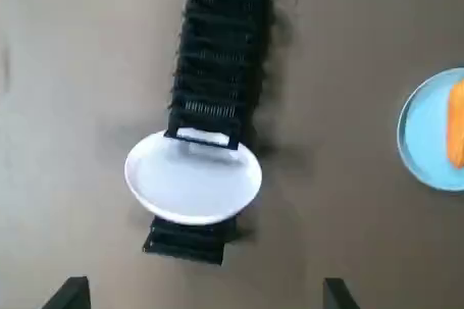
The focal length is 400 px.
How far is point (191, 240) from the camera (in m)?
0.579
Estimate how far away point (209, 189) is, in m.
0.533
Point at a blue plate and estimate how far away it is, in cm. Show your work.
Pixel: (423, 118)
Edges: (460, 68), (460, 190)
Apparent span = 190 − 68 = 122 px
Actual span ≈ 18.4 cm
Distance = focal length × actual span ÷ apparent span = 400 × 18.4 ÷ 122 = 60.3 cm
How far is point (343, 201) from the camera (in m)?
0.628
